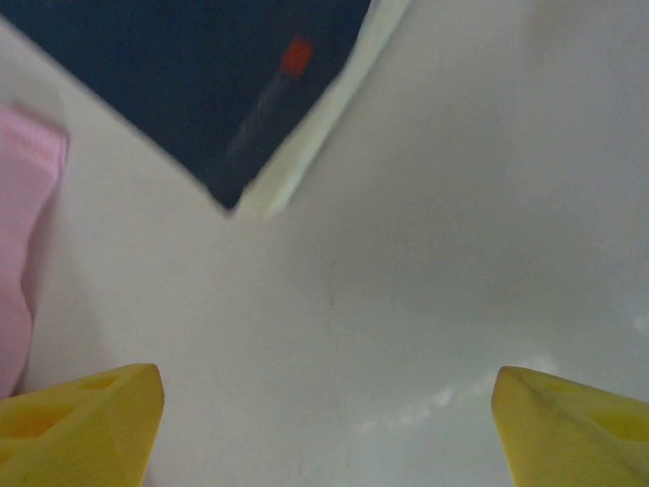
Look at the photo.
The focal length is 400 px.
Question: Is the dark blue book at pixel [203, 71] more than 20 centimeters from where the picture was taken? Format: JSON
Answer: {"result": false}

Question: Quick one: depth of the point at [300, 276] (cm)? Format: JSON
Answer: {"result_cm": 12.3}

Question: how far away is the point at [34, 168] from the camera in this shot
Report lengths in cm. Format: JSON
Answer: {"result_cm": 13.8}

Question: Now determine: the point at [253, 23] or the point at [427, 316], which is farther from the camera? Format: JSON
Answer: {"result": "point at [427, 316]"}

